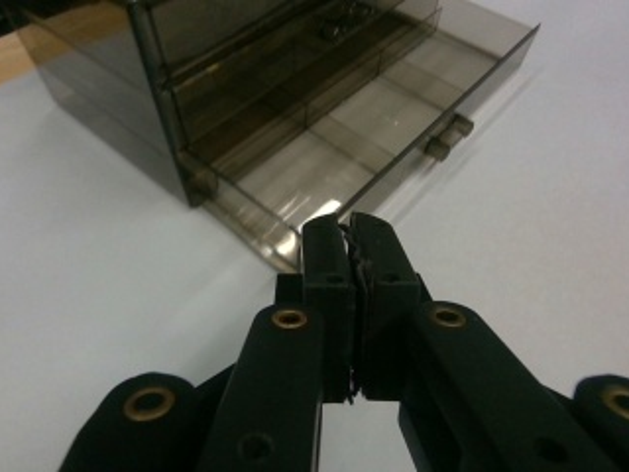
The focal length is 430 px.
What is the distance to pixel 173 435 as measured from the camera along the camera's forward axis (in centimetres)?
5.2

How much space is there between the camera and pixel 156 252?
0.663 feet

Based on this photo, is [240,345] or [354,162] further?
[354,162]

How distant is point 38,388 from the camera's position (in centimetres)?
16.5

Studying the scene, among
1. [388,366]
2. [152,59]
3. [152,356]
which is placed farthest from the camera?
[152,356]

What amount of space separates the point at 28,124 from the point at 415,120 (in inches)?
9.19

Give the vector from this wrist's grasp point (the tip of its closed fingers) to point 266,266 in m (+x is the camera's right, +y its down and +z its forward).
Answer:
(-0.029, 0.007, 0.085)

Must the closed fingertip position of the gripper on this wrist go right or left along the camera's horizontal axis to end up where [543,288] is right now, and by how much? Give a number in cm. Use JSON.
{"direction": "right", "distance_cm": 9.8}

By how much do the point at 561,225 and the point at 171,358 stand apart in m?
0.20

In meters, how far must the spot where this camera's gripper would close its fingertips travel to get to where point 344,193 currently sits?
0.12

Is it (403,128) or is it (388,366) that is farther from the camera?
(403,128)

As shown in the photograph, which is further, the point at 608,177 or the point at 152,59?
the point at 608,177

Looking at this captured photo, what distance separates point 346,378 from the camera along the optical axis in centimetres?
7.8

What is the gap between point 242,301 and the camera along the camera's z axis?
0.19 meters

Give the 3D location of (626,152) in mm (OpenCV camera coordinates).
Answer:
(179, -48, 248)

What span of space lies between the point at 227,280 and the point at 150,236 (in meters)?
0.05

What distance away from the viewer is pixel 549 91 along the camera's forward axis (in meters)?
0.28

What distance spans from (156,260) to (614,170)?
24.9 centimetres

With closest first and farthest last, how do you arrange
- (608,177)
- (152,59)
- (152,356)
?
(152,59), (152,356), (608,177)

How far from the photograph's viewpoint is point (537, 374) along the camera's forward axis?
0.572 ft

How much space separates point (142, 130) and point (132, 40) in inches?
2.08

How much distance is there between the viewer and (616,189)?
232 millimetres

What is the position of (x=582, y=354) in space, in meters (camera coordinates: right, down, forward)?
(0.112, 0.050, 0.180)

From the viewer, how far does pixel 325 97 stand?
262 mm

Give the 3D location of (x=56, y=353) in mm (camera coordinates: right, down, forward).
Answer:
(-107, 49, 173)

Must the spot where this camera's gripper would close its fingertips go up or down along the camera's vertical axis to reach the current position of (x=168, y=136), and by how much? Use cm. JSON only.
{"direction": "up", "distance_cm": 4.9}

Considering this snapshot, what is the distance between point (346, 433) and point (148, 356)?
0.09 metres
